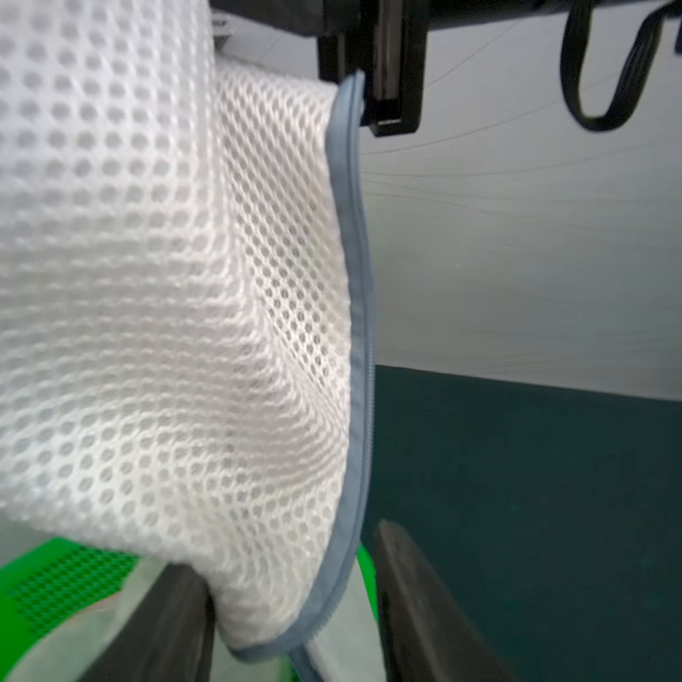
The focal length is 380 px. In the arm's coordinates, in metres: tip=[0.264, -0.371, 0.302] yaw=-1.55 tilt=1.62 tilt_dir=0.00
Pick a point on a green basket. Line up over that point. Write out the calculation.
Green basket: pixel (63, 576)
Where the gripper would land: (298, 546)
Gap right in the picture: about -0.303 m
Gap up in the picture: about 0.191 m, after correcting for the viewing angle (in raw pixels, the point is below the landing spot)
Picture right, in the arm's axes = (cos(yaw), sin(yaw)) = (cos(-1.55), sin(-1.55)) = (0.021, -1.000)
Picture up, in the arm's axes = (-sin(yaw), cos(yaw)) = (1.000, 0.021)
Move = gap right * picture right + gap up * picture up = -0.303 * (0.021, -1.000) + 0.191 * (1.000, 0.021) = (0.185, 0.307) m
New position = tip + move = (0.264, -0.371) + (0.185, 0.307) = (0.449, -0.064) m
Length of the move = sqrt(0.185^2 + 0.307^2) = 0.358 m
Lined up to begin with (within 0.02 m)? 0.358 >= 0.02, so no
